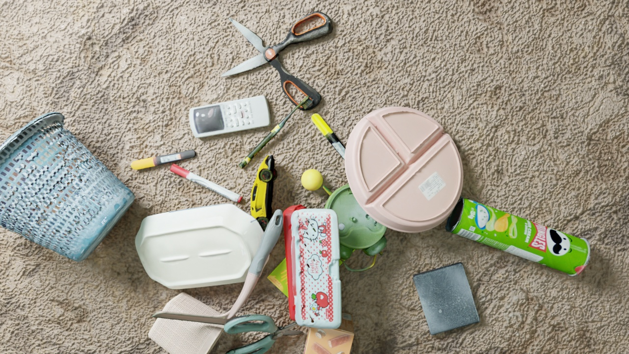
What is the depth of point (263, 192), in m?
0.804
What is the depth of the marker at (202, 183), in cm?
85.5
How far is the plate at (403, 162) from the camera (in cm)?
78.0
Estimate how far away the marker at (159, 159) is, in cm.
85.8
